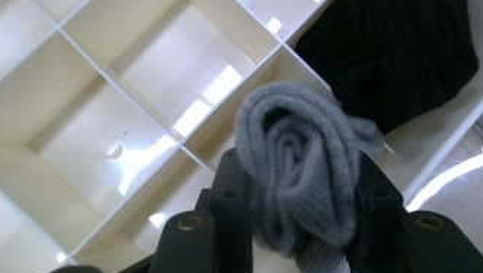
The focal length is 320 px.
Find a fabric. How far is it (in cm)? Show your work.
Position in the image: (299, 142)
Endpoints: (271, 248), (321, 96)
Span in pixels = √((321 - 271)² + (248 - 96)²) = 160 px
True span ≈ 4.4 cm
Distance = focal length × true span / span in pixels = 320 × 4.4 / 160 = 8.8 cm
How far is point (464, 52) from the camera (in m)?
0.107
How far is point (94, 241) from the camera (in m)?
0.130
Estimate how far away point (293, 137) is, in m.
0.088
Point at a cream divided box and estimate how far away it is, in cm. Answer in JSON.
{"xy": [128, 52], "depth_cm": 16.7}
